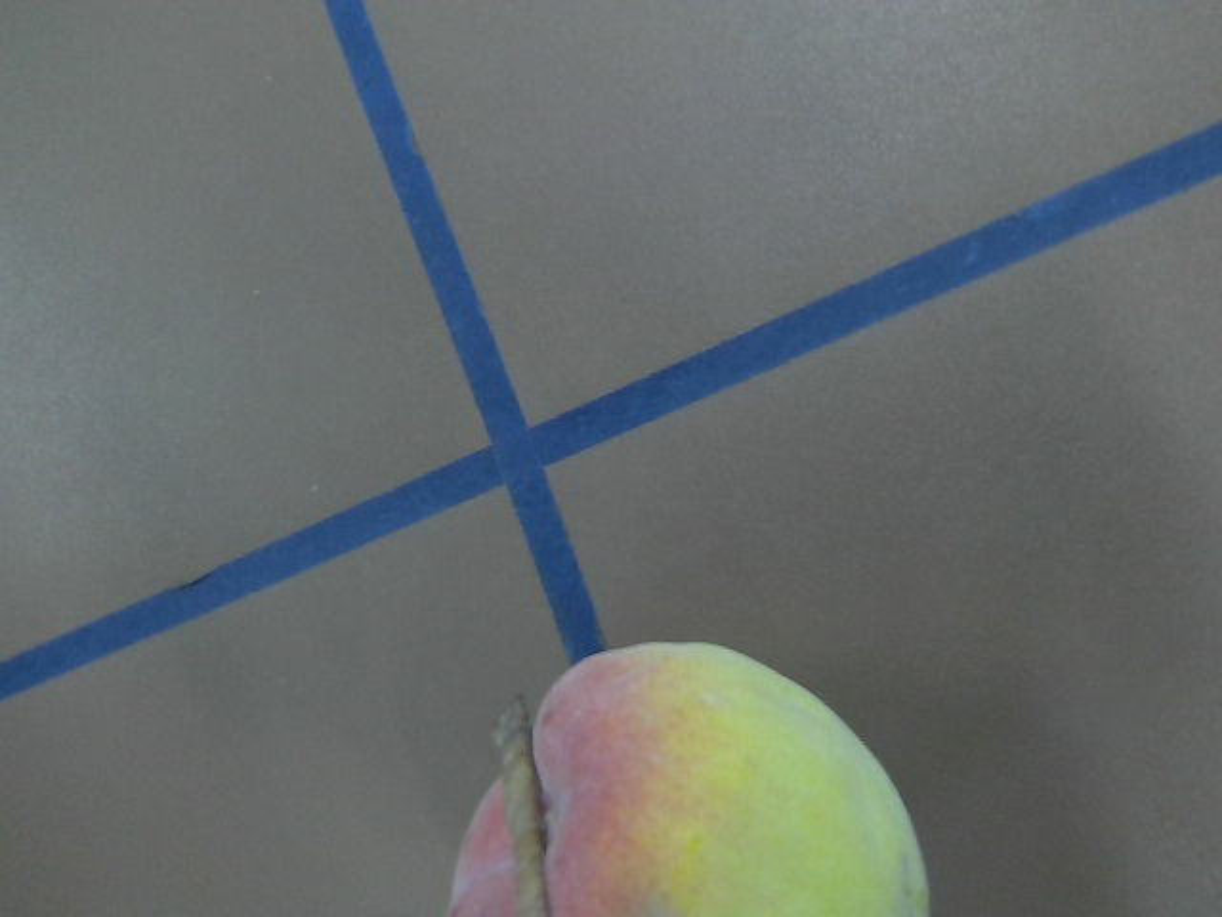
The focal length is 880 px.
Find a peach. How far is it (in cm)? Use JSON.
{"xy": [711, 793], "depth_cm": 12.9}
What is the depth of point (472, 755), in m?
0.21
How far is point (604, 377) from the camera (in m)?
0.21
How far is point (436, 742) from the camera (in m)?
0.21
